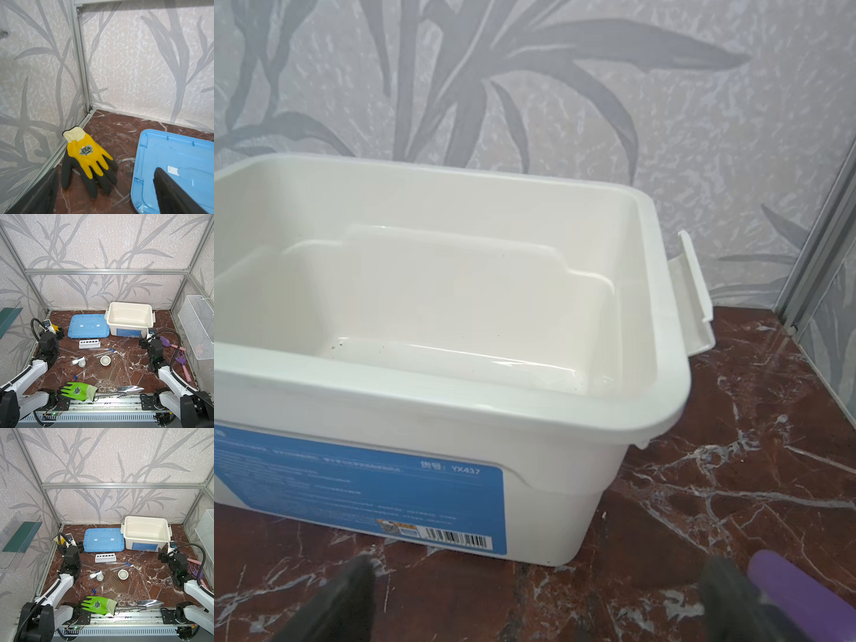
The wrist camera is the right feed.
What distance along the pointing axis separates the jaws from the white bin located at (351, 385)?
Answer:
0.063 m.
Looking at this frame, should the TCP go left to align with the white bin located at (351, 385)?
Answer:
Yes.
